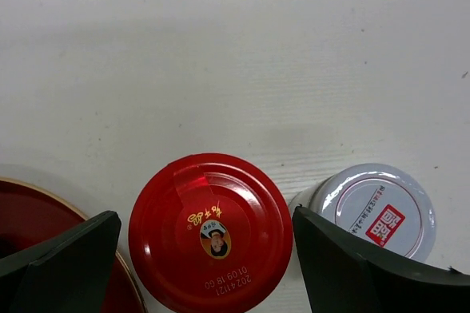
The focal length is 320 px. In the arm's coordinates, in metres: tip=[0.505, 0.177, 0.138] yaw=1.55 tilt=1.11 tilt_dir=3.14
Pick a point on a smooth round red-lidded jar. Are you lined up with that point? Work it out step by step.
Smooth round red-lidded jar: pixel (211, 227)
Where the gripper would land, going straight down: (205, 216)
Offset right in the image ≈ 0.004 m
Offset up in the image ≈ -0.007 m
Image right, in the arm's axes = (cos(yaw), sin(yaw)) = (cos(1.55), sin(1.55)) = (0.021, 1.000)
Image up, in the arm's axes = (-sin(yaw), cos(yaw)) = (-1.000, 0.021)
Move = offset right × image right + offset up × image up = 0.004 × (0.021, 1.000) + (-0.007) × (-1.000, 0.021) = (0.007, 0.004) m
Target = tip + move = (0.505, 0.177) + (0.007, 0.004) = (0.512, 0.181) m
Distance to move = √(0.007² + 0.004²) = 0.008 m
Lined up (within 0.02 m)? 0.008 < 0.02, so yes
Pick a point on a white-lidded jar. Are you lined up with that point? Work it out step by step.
White-lidded jar: pixel (375, 201)
Where the gripper would land, going straight down: (205, 216)
Offset right in the image ≈ 0.087 m
Offset up in the image ≈ 0.008 m
Image right, in the arm's axes = (cos(yaw), sin(yaw)) = (cos(1.55), sin(1.55)) = (0.021, 1.000)
Image up, in the arm's axes = (-sin(yaw), cos(yaw)) = (-1.000, 0.021)
Move = offset right × image right + offset up × image up = 0.087 × (0.021, 1.000) + 0.008 × (-1.000, 0.021) = (-0.006, 0.087) m
Target = tip + move = (0.505, 0.177) + (-0.006, 0.087) = (0.499, 0.264) m
Distance to move = √((-0.006)² + 0.087²) = 0.087 m
Lined up (within 0.02 m)? 0.087 ≥ 0.02, so no
